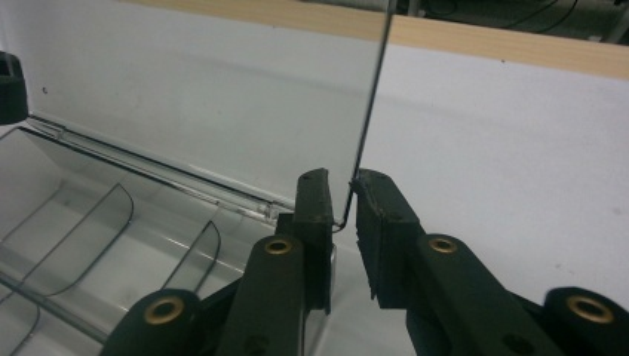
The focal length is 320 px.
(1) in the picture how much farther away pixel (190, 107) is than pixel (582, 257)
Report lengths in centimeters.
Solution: roughly 8.8 centimeters
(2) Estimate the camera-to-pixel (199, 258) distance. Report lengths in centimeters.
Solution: roughly 16.4 centimeters
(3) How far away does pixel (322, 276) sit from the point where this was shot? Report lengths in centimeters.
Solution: roughly 7.8 centimeters
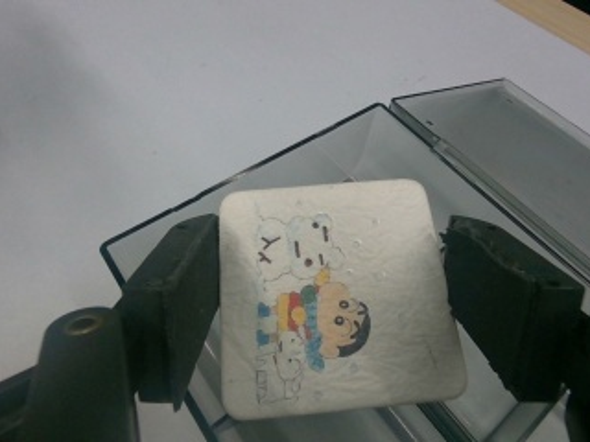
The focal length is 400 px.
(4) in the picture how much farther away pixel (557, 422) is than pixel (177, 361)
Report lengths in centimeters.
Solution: roughly 7.4 centimeters
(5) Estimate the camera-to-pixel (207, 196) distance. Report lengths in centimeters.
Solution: roughly 12.5 centimeters
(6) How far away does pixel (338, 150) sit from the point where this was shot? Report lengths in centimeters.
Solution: roughly 17.3 centimeters
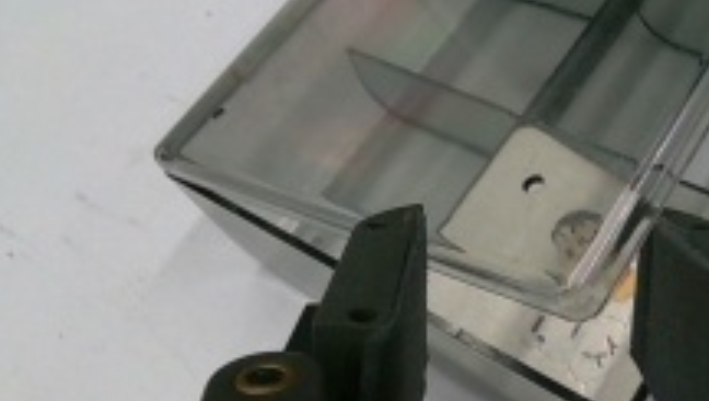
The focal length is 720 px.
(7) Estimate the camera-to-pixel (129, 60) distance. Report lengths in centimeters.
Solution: roughly 28.3 centimeters
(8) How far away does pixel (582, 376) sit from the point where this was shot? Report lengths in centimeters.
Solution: roughly 14.6 centimeters
